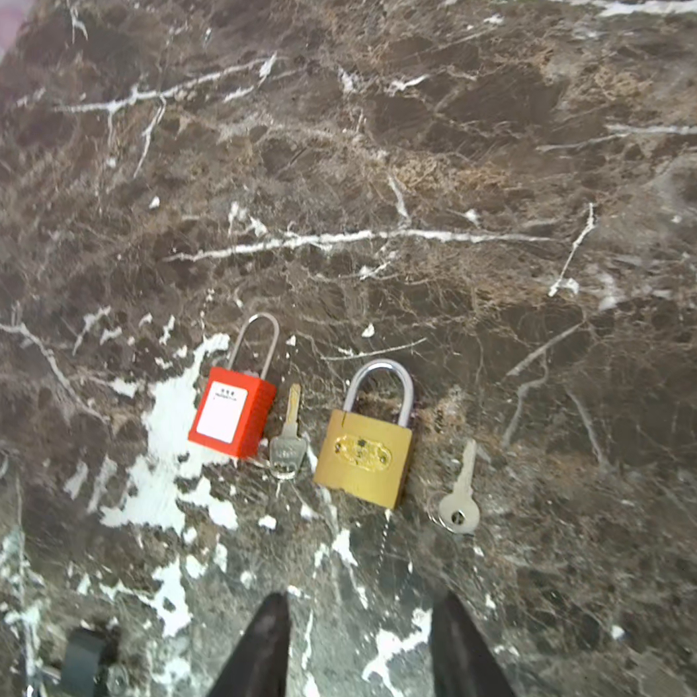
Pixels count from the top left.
To slide the red padlock away from the silver shackle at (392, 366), which way should I push it, left or right, from the camera's view?
a: right b: left
b
To set a sponge in the same half of the image as the red padlock, should the robot put it in the right or left half?
a: left b: right
a
If paint floods the photo upward from the bottom, does the small key at (459, 512) stay clear of it longer than the silver shackle?
a: no b: yes
a
